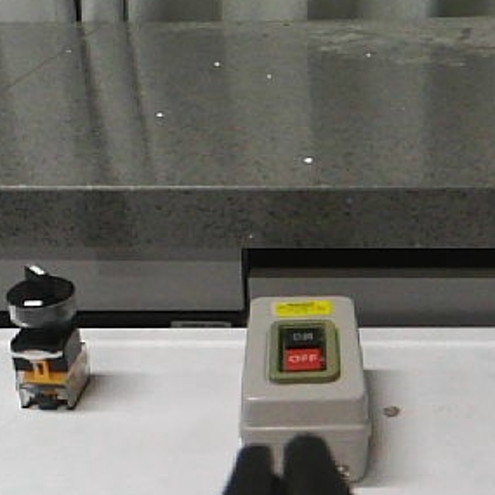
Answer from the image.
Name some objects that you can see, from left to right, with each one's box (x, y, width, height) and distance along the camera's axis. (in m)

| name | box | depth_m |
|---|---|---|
| small black orange device | [7, 266, 82, 144] | 0.441 |
| gray box with red button | [240, 295, 132, 186] | 0.392 |

